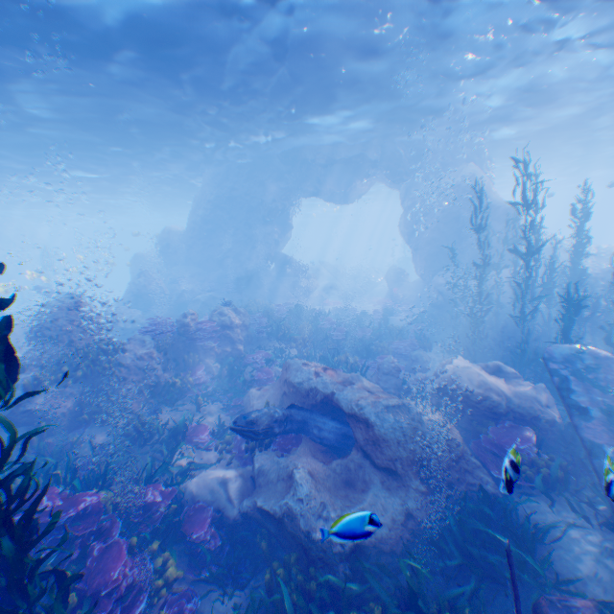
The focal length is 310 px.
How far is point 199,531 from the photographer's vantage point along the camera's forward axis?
6.71m

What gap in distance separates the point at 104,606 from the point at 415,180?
2767cm

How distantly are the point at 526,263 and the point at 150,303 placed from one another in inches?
960

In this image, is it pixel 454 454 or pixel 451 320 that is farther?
pixel 451 320

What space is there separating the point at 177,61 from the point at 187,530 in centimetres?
1470

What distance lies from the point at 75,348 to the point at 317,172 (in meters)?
19.3

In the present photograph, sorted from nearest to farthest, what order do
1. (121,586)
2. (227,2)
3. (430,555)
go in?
1. (121,586)
2. (430,555)
3. (227,2)

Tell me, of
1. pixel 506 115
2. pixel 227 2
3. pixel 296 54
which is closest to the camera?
pixel 227 2

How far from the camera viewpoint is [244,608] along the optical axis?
5.83 m

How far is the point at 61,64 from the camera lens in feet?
35.7

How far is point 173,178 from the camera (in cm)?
2809

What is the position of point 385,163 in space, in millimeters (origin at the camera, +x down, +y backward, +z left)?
(-10424, -22312, -5683)

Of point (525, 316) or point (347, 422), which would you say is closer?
point (347, 422)

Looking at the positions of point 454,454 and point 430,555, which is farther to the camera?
point 454,454

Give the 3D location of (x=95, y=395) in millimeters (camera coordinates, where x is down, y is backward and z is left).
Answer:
(3067, -10609, 7311)

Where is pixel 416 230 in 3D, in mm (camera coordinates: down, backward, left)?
(-6168, -24828, -8884)

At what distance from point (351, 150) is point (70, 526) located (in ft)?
75.4

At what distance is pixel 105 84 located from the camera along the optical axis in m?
12.3

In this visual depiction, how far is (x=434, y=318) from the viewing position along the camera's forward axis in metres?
20.2

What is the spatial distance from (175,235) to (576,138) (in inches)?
1359

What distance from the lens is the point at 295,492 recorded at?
21.6 feet

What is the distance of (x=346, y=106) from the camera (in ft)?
52.1

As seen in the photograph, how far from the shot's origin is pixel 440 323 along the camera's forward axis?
1969 cm
